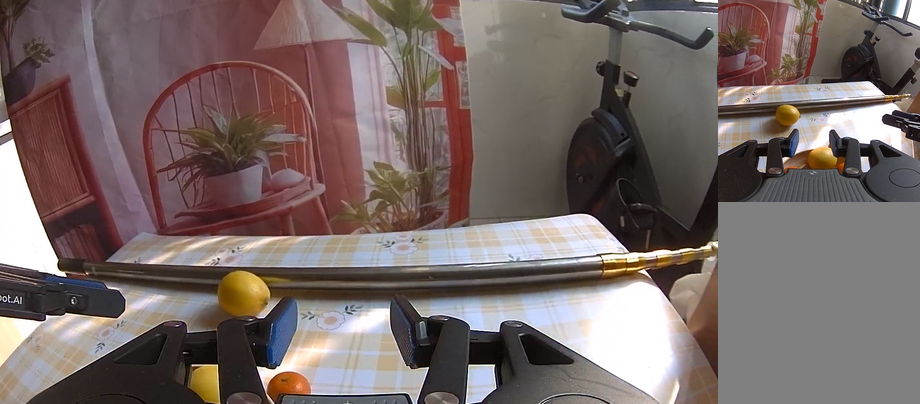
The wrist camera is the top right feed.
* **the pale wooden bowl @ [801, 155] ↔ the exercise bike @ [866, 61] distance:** 1119 mm
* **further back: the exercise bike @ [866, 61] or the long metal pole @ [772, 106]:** the exercise bike
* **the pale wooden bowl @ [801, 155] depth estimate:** 260 mm
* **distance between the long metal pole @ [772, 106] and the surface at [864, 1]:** 1319 mm
